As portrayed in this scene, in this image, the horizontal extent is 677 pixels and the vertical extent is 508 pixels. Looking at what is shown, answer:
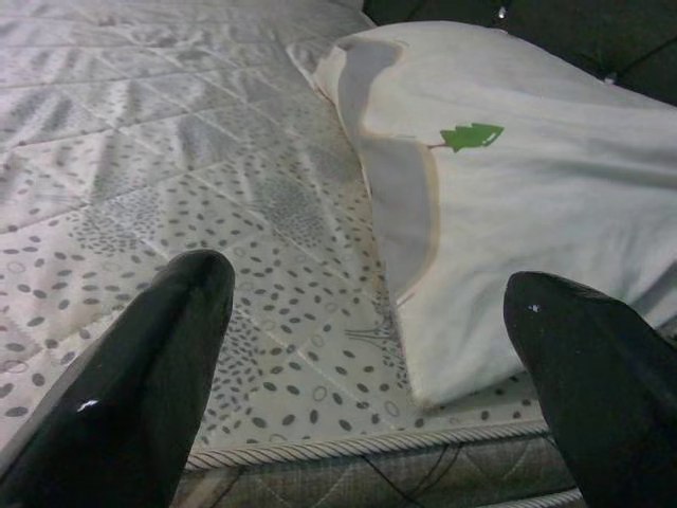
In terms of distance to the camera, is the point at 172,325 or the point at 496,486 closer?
the point at 172,325

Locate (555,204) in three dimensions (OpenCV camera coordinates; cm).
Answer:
(12.8, -3.1, 26.3)

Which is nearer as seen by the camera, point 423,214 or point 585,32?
point 423,214

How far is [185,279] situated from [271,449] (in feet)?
0.59

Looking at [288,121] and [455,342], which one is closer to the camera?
[455,342]

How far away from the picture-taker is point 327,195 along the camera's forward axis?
17.84 inches

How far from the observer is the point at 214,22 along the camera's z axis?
0.80m

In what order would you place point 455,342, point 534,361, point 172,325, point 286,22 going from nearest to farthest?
point 172,325 → point 534,361 → point 455,342 → point 286,22

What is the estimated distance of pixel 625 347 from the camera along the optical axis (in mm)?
66

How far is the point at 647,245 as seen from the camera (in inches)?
10.33

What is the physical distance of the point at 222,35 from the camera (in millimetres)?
758

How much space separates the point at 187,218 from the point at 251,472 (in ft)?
0.68

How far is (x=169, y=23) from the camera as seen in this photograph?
2.355 ft

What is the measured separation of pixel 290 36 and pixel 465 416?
0.83 m

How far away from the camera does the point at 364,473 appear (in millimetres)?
249

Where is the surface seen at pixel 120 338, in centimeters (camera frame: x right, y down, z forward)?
(-3.4, 1.2, 6.5)

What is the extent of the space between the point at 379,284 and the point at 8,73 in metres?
0.44

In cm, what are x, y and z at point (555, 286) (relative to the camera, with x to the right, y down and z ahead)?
(4.3, 0.6, 8.9)

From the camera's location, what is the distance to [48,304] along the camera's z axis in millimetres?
257

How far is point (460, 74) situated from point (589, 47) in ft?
1.04

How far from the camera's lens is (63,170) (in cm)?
35.4

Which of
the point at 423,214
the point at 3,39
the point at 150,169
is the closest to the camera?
the point at 423,214

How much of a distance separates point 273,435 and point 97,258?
0.17 metres
